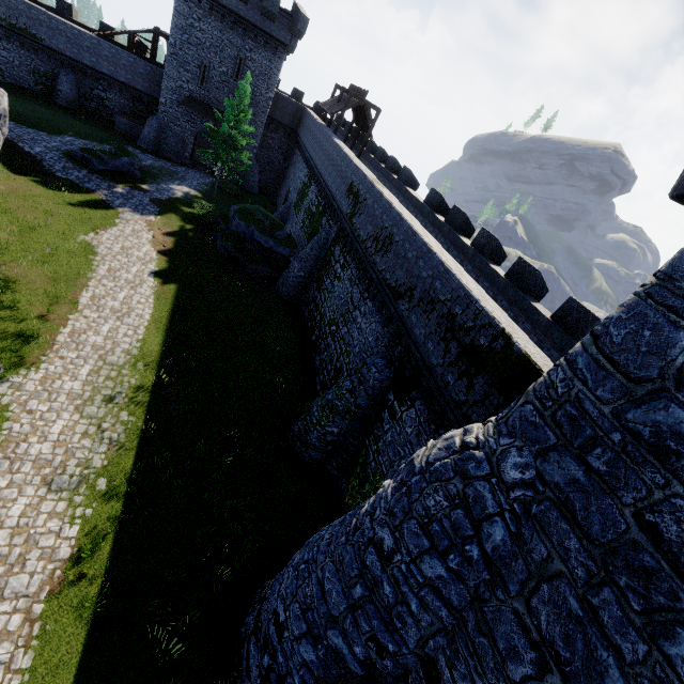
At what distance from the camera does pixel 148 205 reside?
26.4 m

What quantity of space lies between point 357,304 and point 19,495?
46.7 ft

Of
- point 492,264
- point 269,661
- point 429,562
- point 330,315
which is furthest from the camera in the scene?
point 330,315

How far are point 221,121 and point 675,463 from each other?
35.9 metres

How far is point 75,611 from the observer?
8.71m

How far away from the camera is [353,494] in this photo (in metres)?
13.9

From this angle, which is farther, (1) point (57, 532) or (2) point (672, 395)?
(1) point (57, 532)

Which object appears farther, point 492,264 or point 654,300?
point 492,264

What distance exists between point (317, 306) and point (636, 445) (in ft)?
64.4

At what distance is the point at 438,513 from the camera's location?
5.52 m

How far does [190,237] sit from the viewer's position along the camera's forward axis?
25797 millimetres

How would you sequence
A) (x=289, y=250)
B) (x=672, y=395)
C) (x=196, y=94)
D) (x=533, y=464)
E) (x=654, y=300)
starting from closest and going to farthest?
(x=672, y=395) < (x=654, y=300) < (x=533, y=464) < (x=289, y=250) < (x=196, y=94)

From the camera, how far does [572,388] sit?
461cm

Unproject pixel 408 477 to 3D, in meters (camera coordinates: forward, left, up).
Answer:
(6.21, -1.21, -2.46)

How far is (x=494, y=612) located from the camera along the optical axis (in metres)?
4.88

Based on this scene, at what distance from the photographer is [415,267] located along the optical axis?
12.9m

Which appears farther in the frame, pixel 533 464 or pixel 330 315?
pixel 330 315

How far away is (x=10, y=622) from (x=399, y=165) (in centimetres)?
2940

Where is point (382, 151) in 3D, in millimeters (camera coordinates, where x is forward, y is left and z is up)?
(28000, -3281, 15619)

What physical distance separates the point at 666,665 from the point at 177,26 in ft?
149

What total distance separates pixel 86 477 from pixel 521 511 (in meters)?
12.6

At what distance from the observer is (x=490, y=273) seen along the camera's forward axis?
1486 centimetres

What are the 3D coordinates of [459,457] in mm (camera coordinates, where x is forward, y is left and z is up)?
(5551, -1899, -1882)
